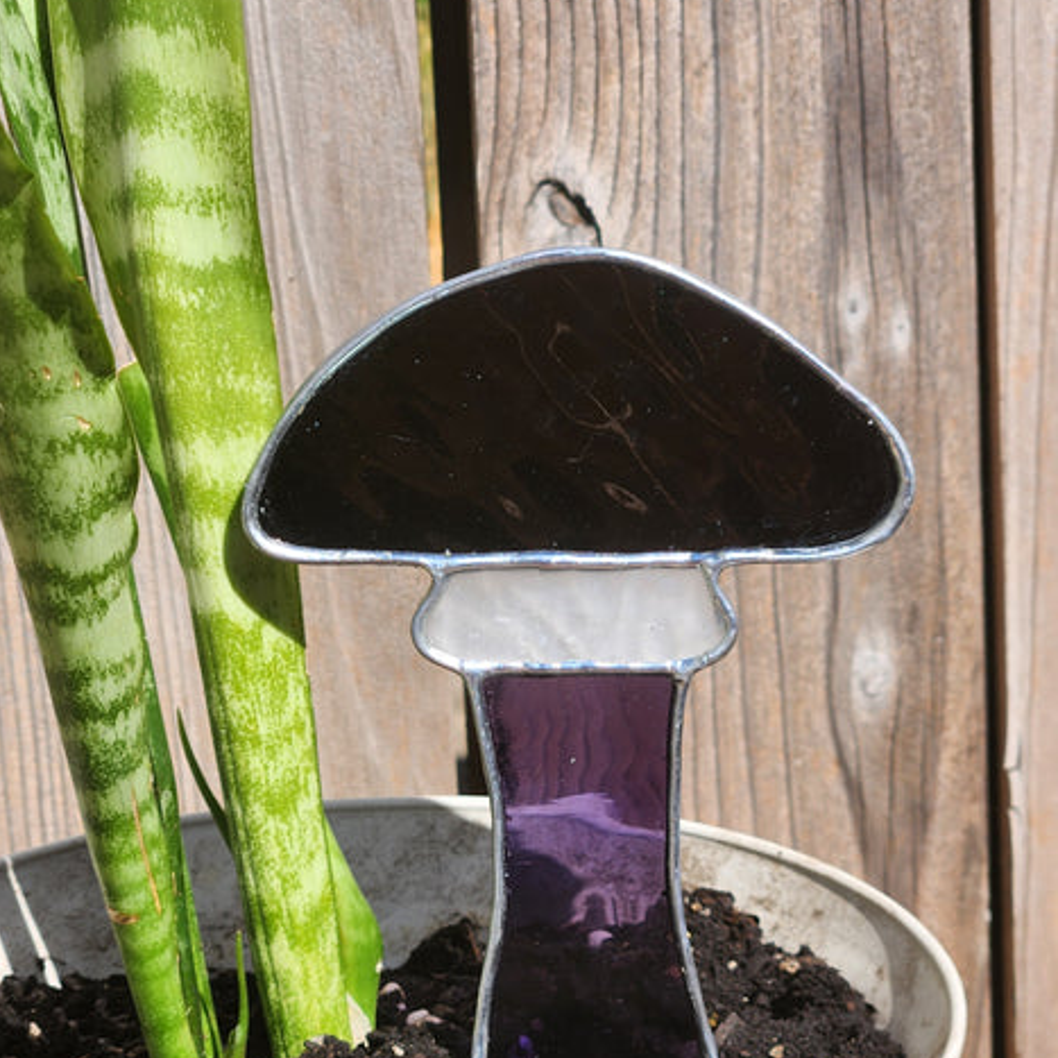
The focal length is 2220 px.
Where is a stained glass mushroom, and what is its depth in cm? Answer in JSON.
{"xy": [578, 596], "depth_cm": 38.4}
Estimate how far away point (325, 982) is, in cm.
40.0
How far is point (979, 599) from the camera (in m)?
0.59
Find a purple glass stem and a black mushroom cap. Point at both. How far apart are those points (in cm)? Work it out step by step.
Purple glass stem: pixel (587, 893), depth ≈ 39.9 cm
Black mushroom cap: pixel (576, 431), depth ≈ 36.9 cm
Gap across the image ≈ 8.0 cm
Depth gap = 39.9 - 36.9 = 3.0 cm
Distance = √(gap across the image² + depth gap²) = √(8.0² + 3.0²) = 8.5 cm
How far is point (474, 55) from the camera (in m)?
0.56
